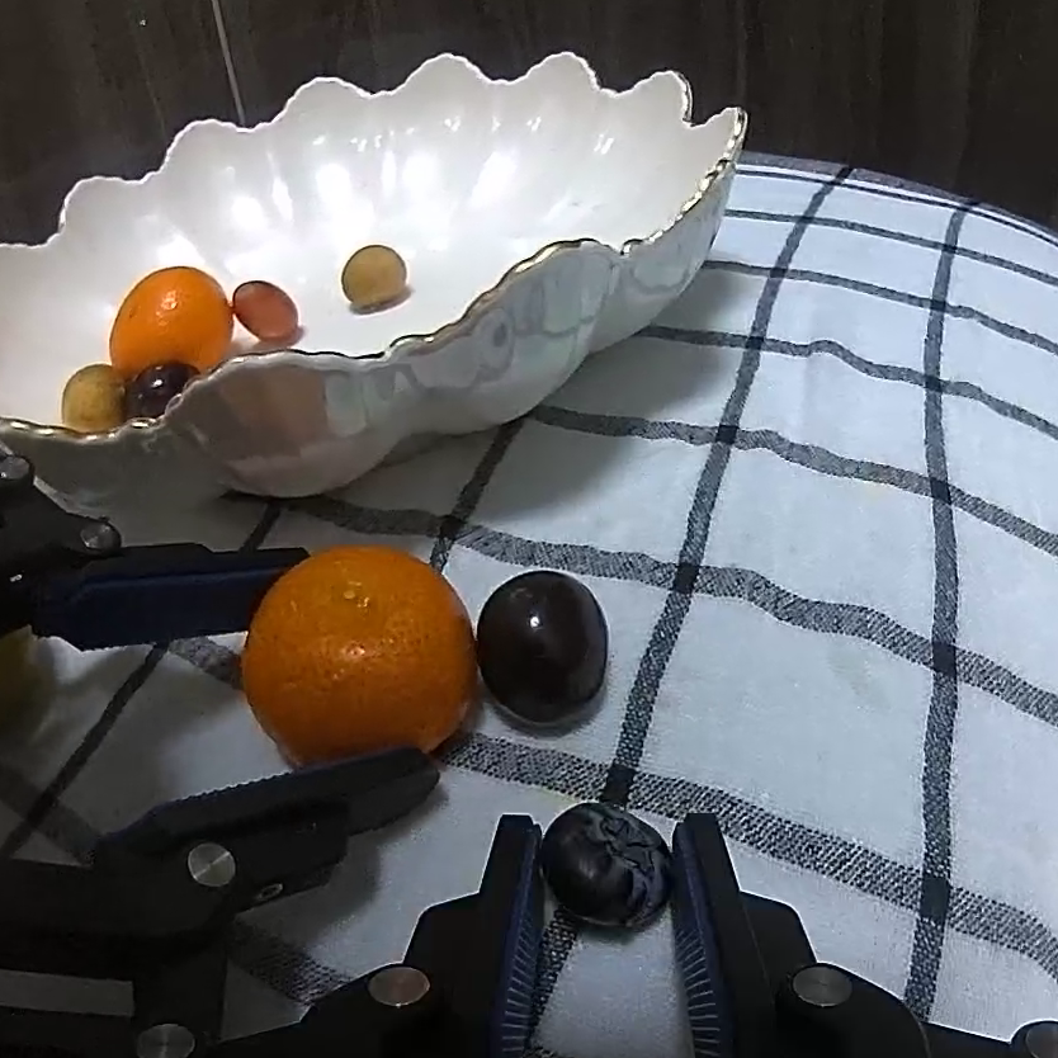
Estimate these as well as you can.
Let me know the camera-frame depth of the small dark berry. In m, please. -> 0.112 m
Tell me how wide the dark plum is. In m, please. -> 0.025 m
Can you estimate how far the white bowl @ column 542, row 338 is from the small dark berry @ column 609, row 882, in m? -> 0.107 m
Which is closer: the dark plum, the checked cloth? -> the dark plum
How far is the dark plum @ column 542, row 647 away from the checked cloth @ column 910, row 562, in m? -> 0.088 m
